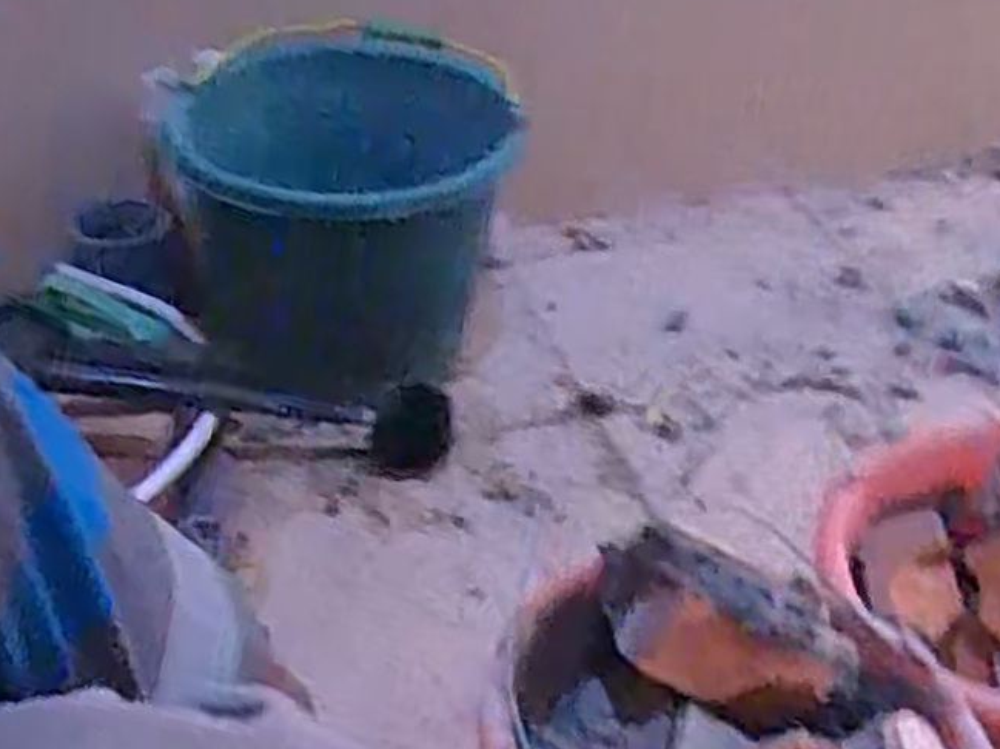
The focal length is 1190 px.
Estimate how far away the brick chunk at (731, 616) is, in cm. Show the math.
Endpoints: (601, 569), (856, 684)
Physical span ≈ 13.2 cm
Span in pixels = √((856 − 601)² + (684 − 569)²) = 280 px
Depth = focal length × physical span ÷ span in pixels = 1190 × 13.2 ÷ 280 = 56.1 cm
